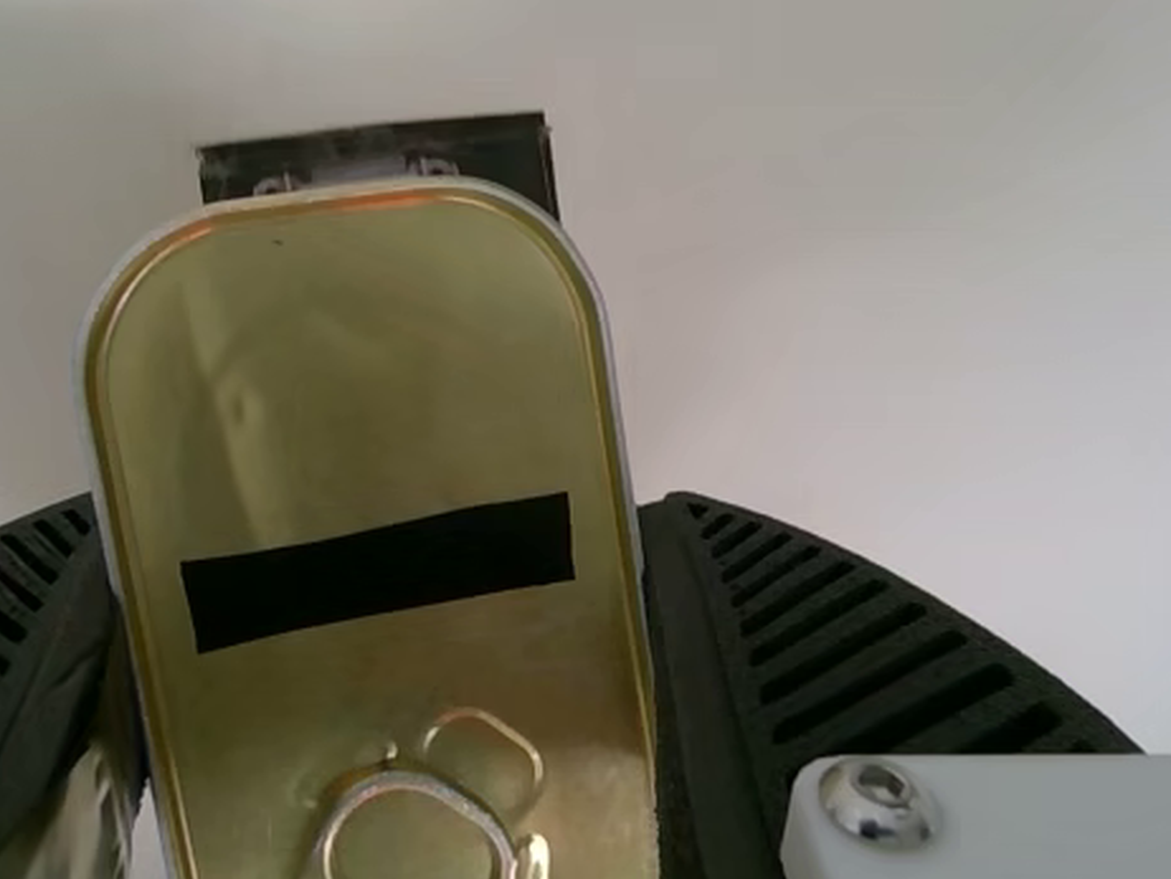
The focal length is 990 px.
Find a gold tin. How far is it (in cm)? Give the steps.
Position in the image: (353, 386)
Opposite edges: (136, 667), (637, 593)
Size in the image = √((637 − 136)² + (667 − 593)²) = 506 px
Physical size ≈ 5.4 cm
Depth = focal length × physical size ÷ size in the image = 990 × 5.4 ÷ 506 = 10.6 cm
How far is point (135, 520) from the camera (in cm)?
10.2
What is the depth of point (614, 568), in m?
0.110
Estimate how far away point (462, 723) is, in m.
0.108
